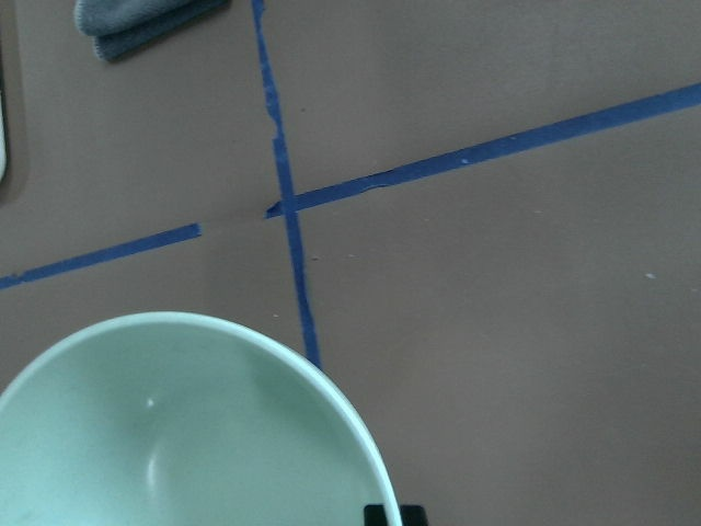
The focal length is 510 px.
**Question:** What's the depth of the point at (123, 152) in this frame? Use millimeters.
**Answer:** Its depth is about 382 mm.

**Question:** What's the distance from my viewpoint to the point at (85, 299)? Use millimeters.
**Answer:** The point at (85, 299) sits about 392 mm away.

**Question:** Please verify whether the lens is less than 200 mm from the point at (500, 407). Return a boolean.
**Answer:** False

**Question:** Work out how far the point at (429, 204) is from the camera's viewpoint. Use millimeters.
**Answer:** Around 290 mm.

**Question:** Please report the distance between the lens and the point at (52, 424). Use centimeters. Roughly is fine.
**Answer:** Somewhere near 18 cm.

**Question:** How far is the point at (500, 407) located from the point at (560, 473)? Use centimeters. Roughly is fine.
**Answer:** 4 cm

